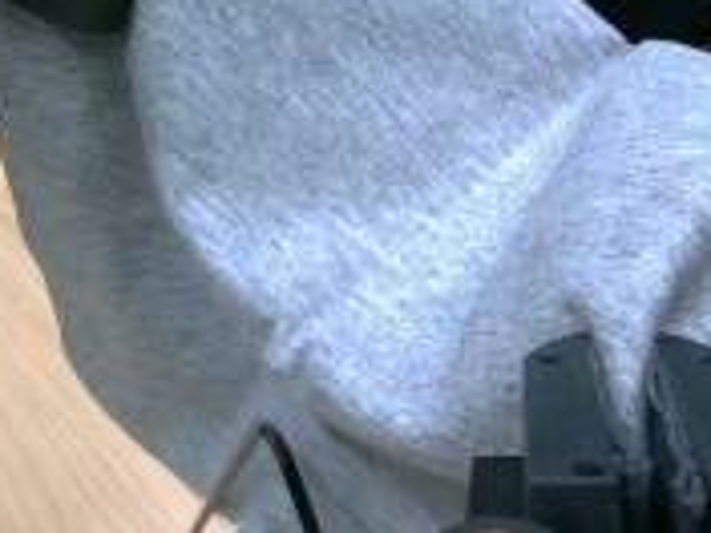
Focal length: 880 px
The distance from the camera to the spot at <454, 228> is 17 centimetres.
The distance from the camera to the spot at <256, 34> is 19 centimetres.
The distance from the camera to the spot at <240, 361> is 19 centimetres.
